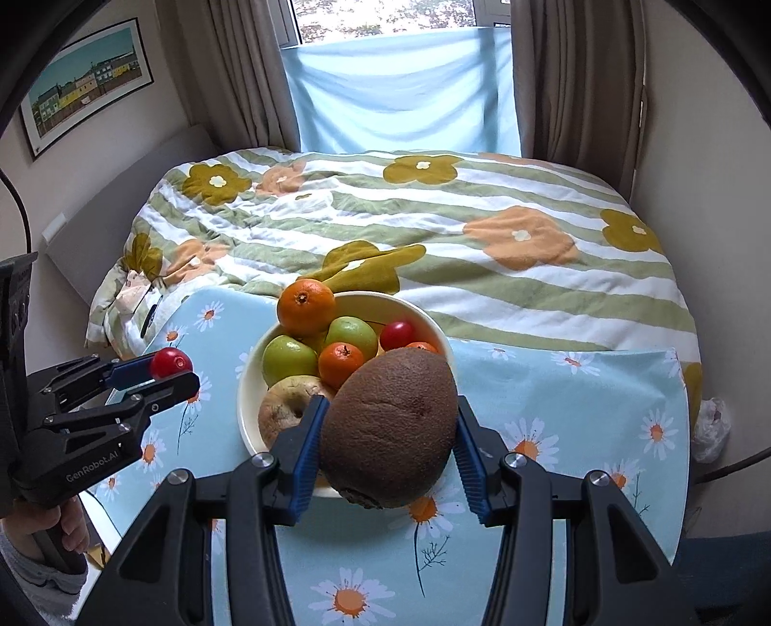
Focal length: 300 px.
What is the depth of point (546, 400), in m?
0.24
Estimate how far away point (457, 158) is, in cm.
91.9
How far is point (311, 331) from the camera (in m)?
0.27
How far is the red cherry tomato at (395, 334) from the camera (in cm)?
28.3
